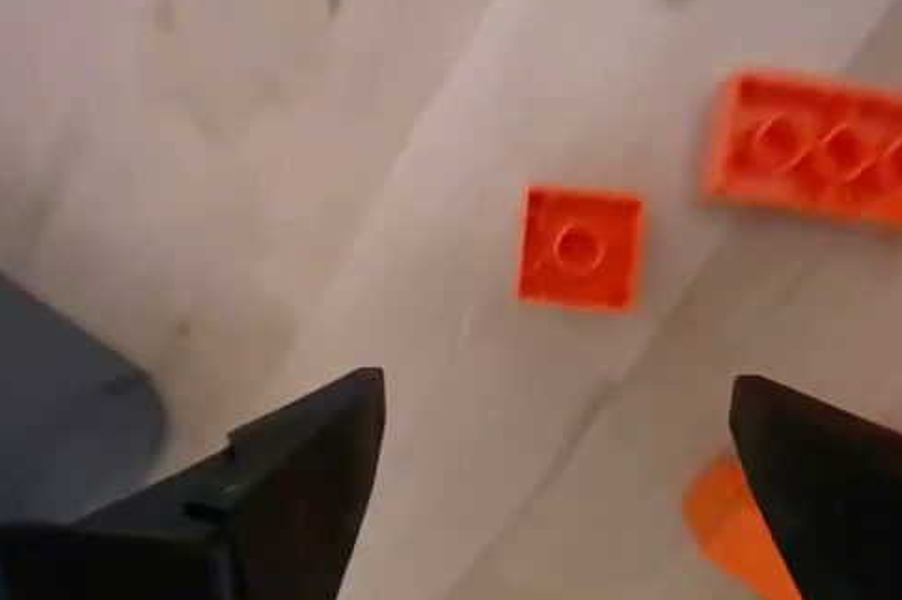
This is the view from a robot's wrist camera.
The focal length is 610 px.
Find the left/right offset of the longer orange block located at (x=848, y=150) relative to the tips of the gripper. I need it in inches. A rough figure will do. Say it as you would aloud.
right: three inches
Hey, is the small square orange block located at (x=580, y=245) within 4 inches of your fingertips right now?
yes
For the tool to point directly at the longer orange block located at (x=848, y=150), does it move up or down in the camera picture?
up
